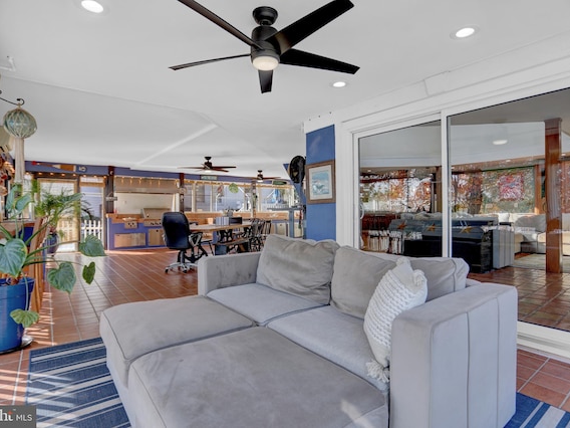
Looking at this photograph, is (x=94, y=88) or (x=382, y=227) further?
(x=382, y=227)

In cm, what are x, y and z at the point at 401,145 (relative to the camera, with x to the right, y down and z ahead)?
(138, -81, 385)

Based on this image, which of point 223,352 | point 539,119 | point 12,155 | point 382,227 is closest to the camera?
point 223,352

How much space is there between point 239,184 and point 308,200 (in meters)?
7.61

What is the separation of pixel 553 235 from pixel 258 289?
8.00 feet

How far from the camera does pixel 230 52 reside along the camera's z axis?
8.72 ft

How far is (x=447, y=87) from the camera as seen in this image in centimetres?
300

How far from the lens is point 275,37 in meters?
1.97

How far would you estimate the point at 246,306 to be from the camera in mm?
2159

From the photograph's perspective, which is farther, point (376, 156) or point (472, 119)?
point (376, 156)

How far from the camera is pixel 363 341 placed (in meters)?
1.54

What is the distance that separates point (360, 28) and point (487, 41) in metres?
1.00

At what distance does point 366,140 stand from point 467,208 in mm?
1479

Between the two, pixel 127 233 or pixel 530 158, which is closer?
pixel 530 158

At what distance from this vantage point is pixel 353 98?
3.73 meters

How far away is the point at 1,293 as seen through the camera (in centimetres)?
241

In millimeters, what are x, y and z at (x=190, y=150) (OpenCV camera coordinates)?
(-2086, -1403, 7215)

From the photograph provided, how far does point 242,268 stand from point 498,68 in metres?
2.69

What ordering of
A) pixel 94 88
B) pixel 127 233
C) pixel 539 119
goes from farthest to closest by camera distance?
pixel 127 233, pixel 94 88, pixel 539 119

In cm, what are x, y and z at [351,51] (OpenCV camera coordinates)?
(53, -130, 261)

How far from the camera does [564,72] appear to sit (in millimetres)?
2348

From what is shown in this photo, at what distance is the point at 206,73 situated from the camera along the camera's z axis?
300 cm

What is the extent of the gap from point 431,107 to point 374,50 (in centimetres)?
96
